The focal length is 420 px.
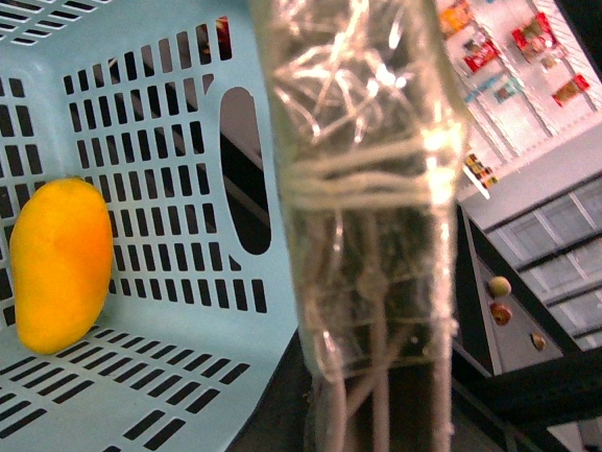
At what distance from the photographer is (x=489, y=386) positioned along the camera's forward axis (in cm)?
87.4

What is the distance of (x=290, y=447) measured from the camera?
0.058 metres

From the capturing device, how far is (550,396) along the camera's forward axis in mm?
818

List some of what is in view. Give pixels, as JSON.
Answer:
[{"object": "mango", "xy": [61, 263]}, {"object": "slotted wall", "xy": [171, 106]}]

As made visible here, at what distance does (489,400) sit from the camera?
868 mm

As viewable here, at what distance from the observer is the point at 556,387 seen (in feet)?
2.661
